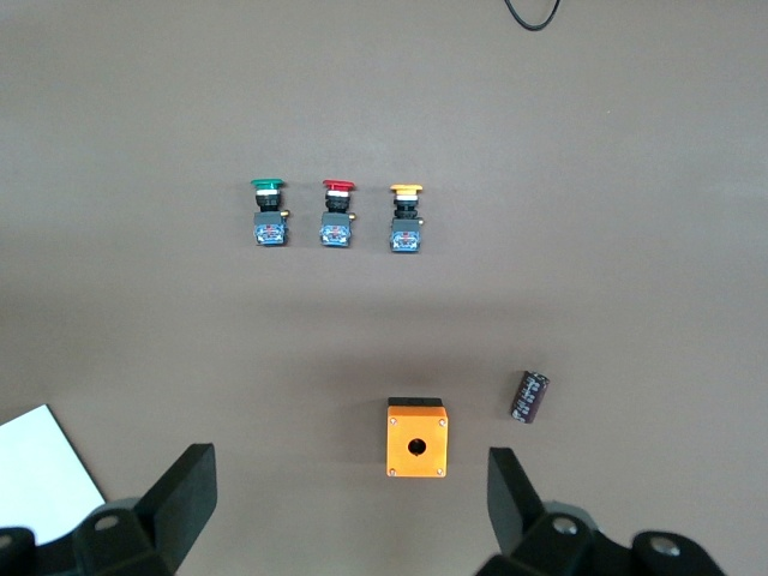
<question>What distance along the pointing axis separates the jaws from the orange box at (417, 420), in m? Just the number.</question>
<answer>0.378</answer>
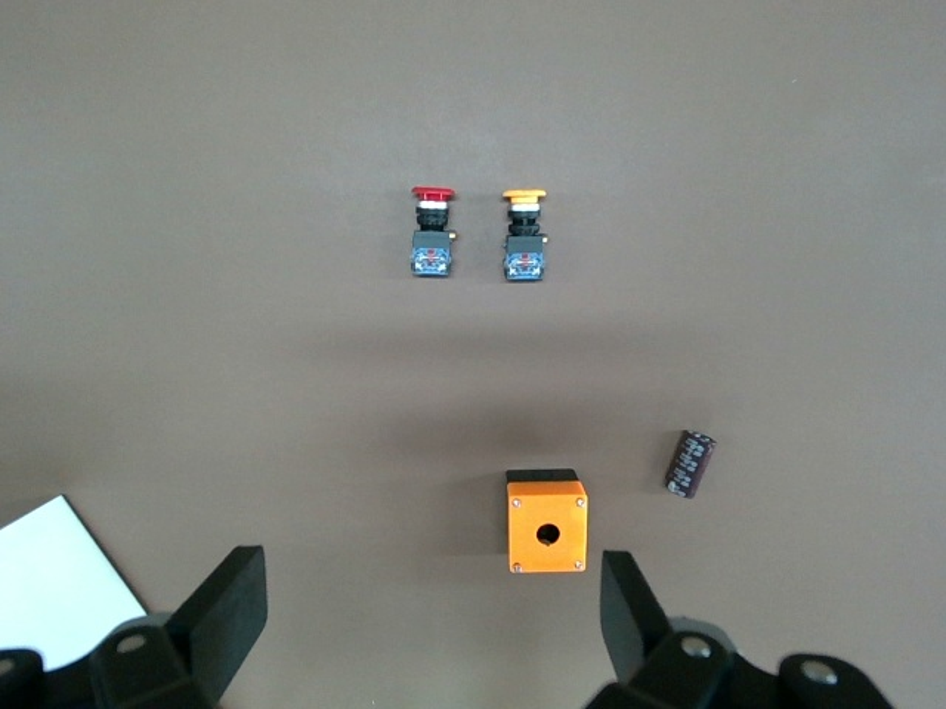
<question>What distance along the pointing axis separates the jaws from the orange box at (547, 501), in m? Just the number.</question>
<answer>0.350</answer>
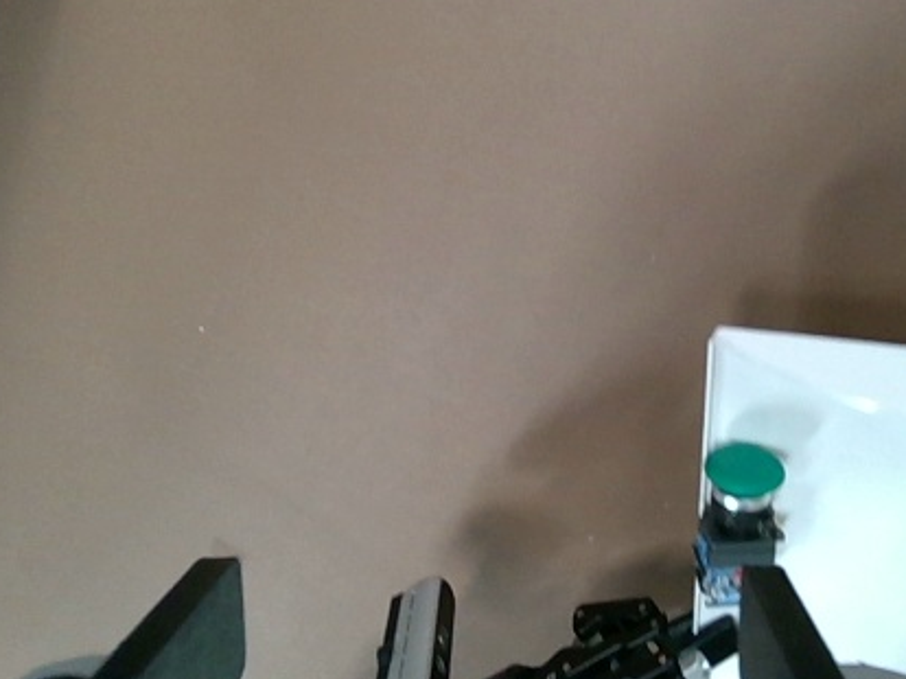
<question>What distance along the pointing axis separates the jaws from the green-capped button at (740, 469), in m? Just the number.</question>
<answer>0.232</answer>
